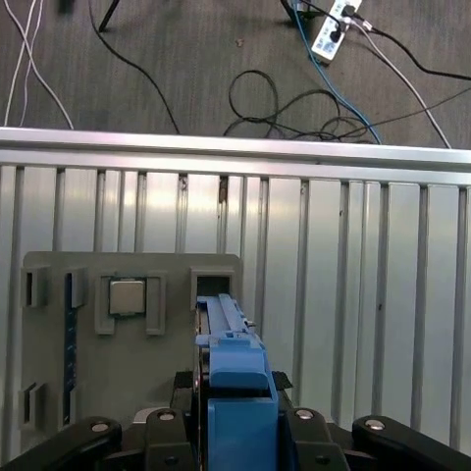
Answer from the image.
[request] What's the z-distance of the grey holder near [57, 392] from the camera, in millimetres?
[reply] 365 millimetres.
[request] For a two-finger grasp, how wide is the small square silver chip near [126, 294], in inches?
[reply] 1.3 inches.
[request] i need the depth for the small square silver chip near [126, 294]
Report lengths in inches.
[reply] 14.2 inches.
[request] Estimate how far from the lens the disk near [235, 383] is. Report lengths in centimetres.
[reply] 12.2 centimetres.
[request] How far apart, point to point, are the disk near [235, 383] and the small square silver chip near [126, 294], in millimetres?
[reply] 252 millimetres.
